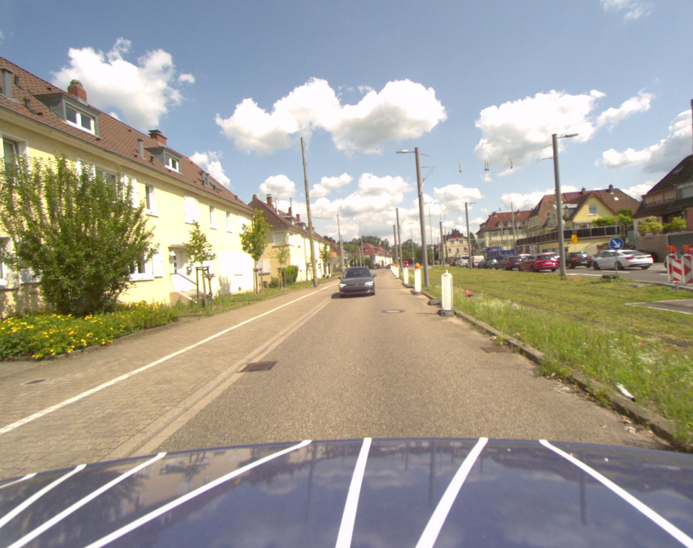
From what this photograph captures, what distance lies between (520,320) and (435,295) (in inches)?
256

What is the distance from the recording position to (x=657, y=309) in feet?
29.8

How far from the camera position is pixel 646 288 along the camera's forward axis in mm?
12680

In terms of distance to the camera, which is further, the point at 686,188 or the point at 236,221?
the point at 686,188

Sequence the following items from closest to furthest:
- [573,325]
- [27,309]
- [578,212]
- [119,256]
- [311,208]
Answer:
1. [573,325]
2. [119,256]
3. [27,309]
4. [311,208]
5. [578,212]

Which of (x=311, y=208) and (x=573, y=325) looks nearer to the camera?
(x=573, y=325)

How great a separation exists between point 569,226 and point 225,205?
52360 mm

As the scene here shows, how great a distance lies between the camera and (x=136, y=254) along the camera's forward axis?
925cm

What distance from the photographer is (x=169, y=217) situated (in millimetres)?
17243

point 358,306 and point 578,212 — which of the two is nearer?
point 358,306

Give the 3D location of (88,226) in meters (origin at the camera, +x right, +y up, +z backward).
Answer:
(-6.42, 1.22, -9.02)

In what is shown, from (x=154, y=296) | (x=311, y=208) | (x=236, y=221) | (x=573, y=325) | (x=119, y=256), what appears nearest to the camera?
(x=573, y=325)

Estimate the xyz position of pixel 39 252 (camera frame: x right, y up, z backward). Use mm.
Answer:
(-7117, 516, -8482)

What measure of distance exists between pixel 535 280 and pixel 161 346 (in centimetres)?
2016

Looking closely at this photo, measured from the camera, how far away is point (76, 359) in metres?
7.36

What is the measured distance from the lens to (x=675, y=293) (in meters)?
11.2

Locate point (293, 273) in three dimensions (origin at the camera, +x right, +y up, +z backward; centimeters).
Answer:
(-541, 12, -3610)

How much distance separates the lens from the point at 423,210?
66.8 feet

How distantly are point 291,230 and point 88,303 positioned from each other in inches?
1191

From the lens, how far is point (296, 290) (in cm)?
2506

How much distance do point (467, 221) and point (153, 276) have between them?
3655 cm

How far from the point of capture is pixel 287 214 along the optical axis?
171 ft

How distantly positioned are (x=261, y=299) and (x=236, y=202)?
10.1 metres
